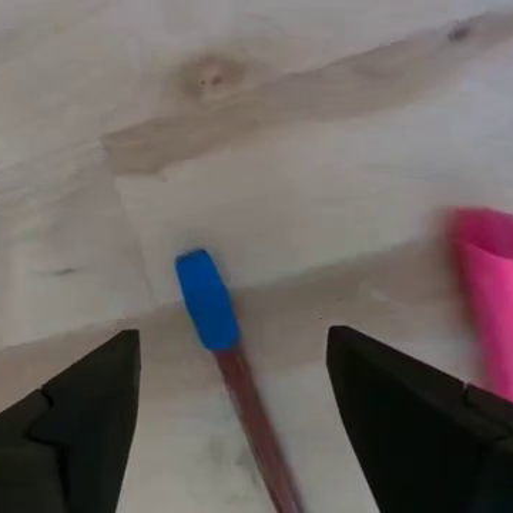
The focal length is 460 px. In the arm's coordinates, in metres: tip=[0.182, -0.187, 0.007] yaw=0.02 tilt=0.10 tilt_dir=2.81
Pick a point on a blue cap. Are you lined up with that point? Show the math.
Blue cap: pixel (207, 298)
Spot straight below the gripper: (232, 297)
Gap right in the picture ≈ -0.008 m
Gap up in the picture ≈ -0.001 m
Picture right, in the arm's axes = (cos(yaw), sin(yaw)) = (cos(0.02), sin(0.02)) = (1.000, 0.020)
Picture up, in the arm's axes = (-sin(yaw), cos(yaw)) = (-0.020, 1.000)
Move = gap right × picture right + gap up × picture up = -0.008 × (1.000, 0.020) + (-0.001) × (-0.020, 1.000) = (-0.008, -0.001) m
New position = tip + move = (0.182, -0.187) + (-0.008, -0.001) = (0.174, -0.188) m
Length of the move = √((-0.008)² + (-0.001)²) = 0.008 m
Lined up (within 0.02 m)? 0.008 < 0.02, so yes
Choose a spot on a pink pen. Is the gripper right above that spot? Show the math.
Pink pen: pixel (506, 298)
Spot straight below the gripper: (232, 297)
Gap right in the picture ≈ 0.074 m
Gap up in the picture ≈ 0.004 m
Picture right, in the arm's axes = (cos(yaw), sin(yaw)) = (cos(0.02), sin(0.02)) = (1.000, 0.020)
Picture up, in the arm's axes = (-sin(yaw), cos(yaw)) = (-0.020, 1.000)
Move = gap right × picture right + gap up × picture up = 0.074 × (1.000, 0.020) + 0.004 × (-0.020, 1.000) = (0.074, 0.005) m
New position = tip + move = (0.182, -0.187) + (0.074, 0.005) = (0.256, -0.182) m
Length of the move = √(0.074² + 0.005²) = 0.074 m
Lined up (within 0.02 m)? 0.074 ≥ 0.02, so no
